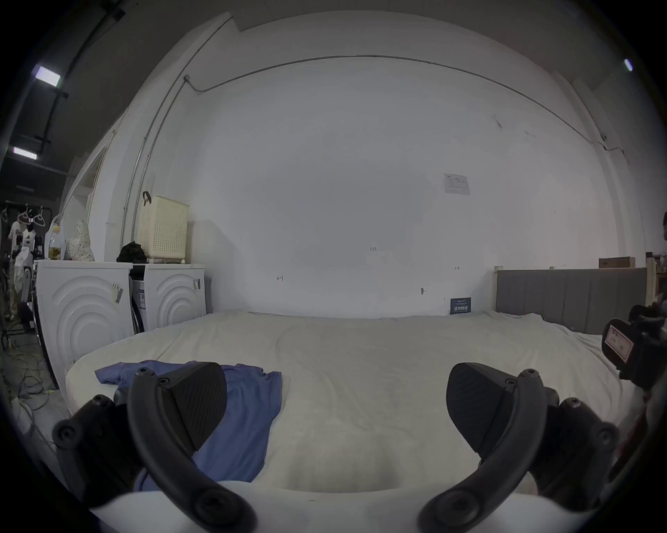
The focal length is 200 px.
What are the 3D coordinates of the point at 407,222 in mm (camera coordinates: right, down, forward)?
(499, -307, 1263)

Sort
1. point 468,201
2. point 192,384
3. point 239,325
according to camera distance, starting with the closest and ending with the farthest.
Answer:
point 192,384 → point 239,325 → point 468,201

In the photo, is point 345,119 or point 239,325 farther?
point 345,119

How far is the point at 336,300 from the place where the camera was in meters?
1.30

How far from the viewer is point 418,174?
125.2 centimetres

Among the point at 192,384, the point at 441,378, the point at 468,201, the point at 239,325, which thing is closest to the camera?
the point at 192,384

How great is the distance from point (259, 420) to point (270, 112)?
2041 mm

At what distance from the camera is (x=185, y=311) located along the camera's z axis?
1057 mm

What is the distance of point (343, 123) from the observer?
129.9 centimetres

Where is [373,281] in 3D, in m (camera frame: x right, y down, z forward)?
(0.262, 0.091, 1.283)

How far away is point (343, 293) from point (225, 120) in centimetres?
199.8

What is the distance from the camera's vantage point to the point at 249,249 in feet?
4.53

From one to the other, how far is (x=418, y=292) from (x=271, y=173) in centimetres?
137.5

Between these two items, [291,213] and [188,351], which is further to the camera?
[291,213]

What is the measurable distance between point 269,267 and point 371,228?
0.76 metres

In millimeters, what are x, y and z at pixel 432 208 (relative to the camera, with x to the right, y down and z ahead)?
(694, -414, 1245)

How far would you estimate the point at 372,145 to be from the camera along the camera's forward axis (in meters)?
1.28

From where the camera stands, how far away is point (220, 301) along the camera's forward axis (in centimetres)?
141.1

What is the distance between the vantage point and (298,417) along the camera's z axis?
0.33 metres

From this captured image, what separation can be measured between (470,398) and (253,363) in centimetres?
64.2

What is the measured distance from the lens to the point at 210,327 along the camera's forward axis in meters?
0.86

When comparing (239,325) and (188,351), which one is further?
(239,325)

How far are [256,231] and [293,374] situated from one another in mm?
1131
